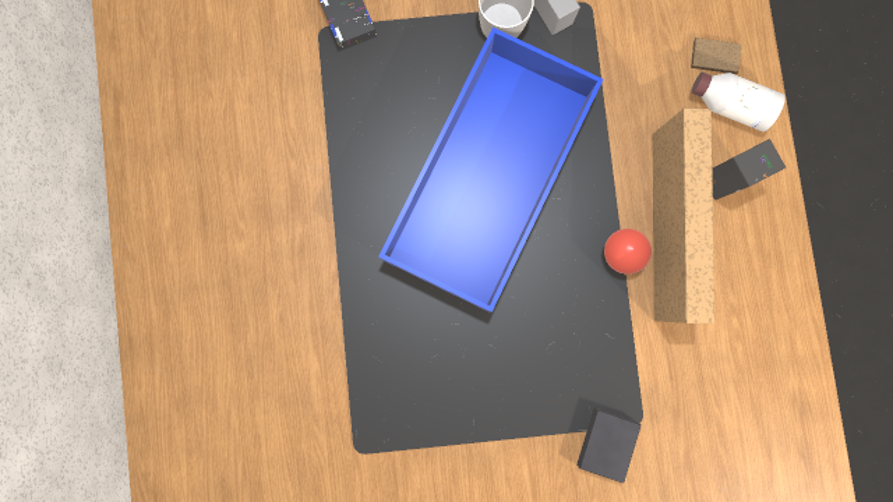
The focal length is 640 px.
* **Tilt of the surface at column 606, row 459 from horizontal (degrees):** 0 deg
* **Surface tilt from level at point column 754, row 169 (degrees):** 0 deg
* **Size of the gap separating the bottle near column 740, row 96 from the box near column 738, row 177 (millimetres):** 40 millimeters
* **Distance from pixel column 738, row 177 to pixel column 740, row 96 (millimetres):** 120 millimeters
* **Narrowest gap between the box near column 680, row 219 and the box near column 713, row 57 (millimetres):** 95 millimeters
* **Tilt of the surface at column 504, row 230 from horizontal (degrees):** 0 deg
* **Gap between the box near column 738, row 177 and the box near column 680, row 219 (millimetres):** 32 millimeters
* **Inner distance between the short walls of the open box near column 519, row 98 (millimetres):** 312 millimeters
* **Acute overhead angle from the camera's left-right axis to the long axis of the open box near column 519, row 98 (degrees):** 64 deg
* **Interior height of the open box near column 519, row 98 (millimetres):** 62 millimeters
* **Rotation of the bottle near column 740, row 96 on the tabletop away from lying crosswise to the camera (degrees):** 23 deg
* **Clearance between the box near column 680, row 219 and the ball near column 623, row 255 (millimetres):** 14 millimeters
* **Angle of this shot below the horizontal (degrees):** 85 deg
